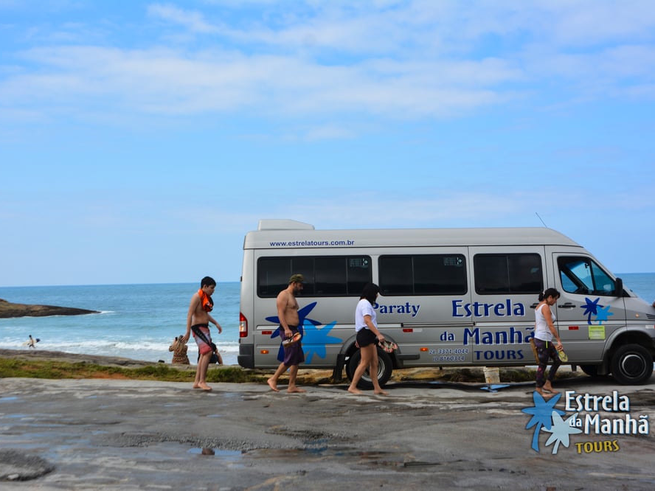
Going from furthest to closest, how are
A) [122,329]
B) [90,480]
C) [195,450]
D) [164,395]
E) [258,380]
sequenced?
[122,329]
[258,380]
[164,395]
[195,450]
[90,480]

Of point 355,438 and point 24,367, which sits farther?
point 24,367

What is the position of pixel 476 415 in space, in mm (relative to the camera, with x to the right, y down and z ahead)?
(1900, 2164, 9041)

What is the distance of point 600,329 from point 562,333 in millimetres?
697

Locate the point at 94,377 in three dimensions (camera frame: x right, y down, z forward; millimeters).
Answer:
(-4560, 2587, 13843)

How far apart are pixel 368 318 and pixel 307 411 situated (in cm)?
199

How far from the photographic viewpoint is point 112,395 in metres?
10.9

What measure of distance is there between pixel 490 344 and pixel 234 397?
4.43 meters

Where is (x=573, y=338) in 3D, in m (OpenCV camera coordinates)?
(4.24, 1.61, 12.26)

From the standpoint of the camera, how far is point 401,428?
8200mm

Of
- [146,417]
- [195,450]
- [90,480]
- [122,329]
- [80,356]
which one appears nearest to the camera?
[90,480]

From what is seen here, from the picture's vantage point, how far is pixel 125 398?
10617mm

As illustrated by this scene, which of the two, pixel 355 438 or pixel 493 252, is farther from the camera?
pixel 493 252

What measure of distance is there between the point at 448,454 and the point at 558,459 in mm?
1010

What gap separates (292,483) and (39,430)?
377cm

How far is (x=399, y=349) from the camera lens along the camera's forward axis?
1205 centimetres

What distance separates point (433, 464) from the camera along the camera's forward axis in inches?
254

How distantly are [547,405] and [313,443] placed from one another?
406cm

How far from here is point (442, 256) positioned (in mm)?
12253

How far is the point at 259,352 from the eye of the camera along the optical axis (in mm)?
11900

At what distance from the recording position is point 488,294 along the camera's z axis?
1219cm

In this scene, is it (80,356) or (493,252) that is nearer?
(493,252)

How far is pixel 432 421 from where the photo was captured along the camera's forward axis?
866cm
